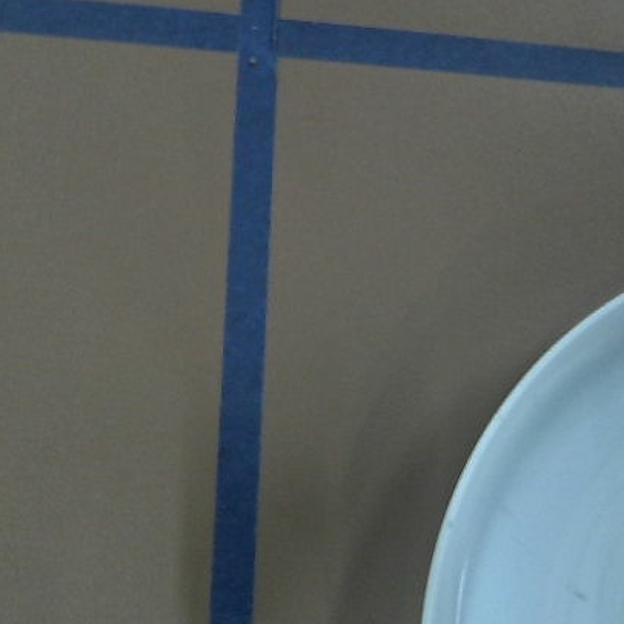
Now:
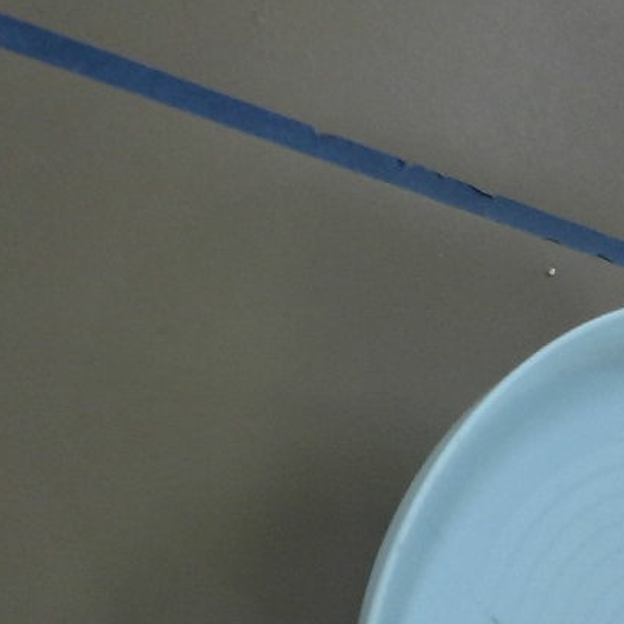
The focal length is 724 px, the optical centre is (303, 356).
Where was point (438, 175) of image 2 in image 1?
out of view
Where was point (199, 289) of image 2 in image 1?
out of view
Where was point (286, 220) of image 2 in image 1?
out of view
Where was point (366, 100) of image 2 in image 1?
out of view
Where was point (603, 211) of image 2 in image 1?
out of view
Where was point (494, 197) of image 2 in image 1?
out of view
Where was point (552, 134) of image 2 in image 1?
out of view
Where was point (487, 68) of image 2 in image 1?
out of view
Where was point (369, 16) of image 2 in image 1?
out of view
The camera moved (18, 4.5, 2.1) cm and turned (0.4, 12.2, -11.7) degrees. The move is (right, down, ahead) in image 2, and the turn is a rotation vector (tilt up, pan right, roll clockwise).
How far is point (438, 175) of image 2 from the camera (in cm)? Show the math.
In image 1: out of view, so can't triangulate
Estimated depth ≈ 25.0 cm
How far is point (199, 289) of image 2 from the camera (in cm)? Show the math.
In image 1: out of view, so can't triangulate
Estimated depth ≈ 22.1 cm
